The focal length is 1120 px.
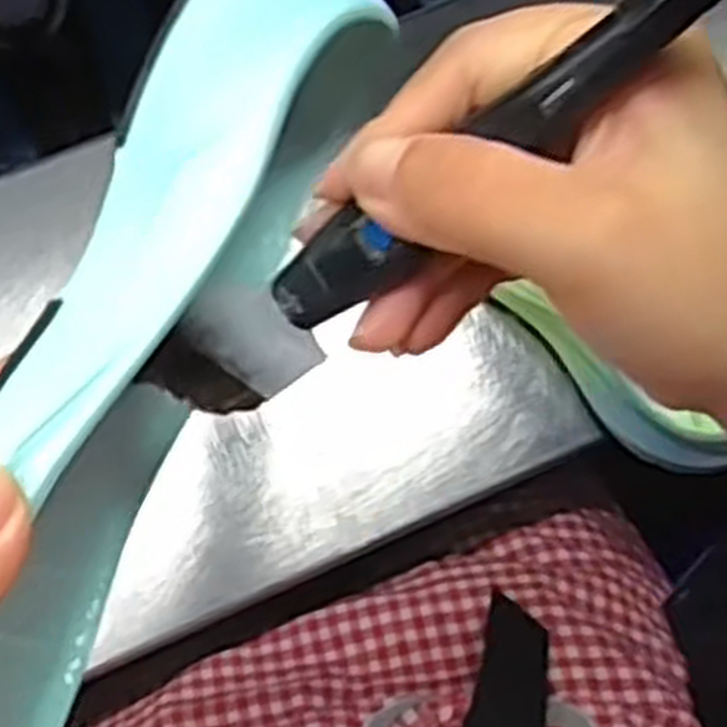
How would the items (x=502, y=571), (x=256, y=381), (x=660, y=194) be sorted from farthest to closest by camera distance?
(x=502, y=571)
(x=256, y=381)
(x=660, y=194)

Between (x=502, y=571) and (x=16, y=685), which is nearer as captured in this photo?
(x=16, y=685)

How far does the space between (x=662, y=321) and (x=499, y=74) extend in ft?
0.189

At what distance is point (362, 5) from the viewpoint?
10.87 inches

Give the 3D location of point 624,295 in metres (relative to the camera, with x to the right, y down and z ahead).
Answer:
(0.046, -0.012, 0.208)

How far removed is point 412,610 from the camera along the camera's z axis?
1.798 ft

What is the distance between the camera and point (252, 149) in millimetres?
254

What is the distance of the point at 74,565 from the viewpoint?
288 mm

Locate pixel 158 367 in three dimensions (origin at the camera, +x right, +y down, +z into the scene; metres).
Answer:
(-0.052, 0.001, 0.276)

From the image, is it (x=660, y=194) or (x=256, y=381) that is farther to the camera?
(x=256, y=381)

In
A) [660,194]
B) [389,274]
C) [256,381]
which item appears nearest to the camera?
[660,194]

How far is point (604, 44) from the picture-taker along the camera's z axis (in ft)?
0.678

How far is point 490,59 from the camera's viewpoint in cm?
22.4

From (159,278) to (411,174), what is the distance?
0.217ft

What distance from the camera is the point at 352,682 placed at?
528 mm

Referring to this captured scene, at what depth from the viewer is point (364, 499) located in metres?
0.520

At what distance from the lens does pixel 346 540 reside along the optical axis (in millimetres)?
516

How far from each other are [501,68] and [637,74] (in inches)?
1.01

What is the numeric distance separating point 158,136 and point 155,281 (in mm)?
34

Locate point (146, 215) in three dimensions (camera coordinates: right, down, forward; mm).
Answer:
(-50, -34, 254)

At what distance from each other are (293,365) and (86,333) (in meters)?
0.049

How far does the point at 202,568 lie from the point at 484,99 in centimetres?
50.1
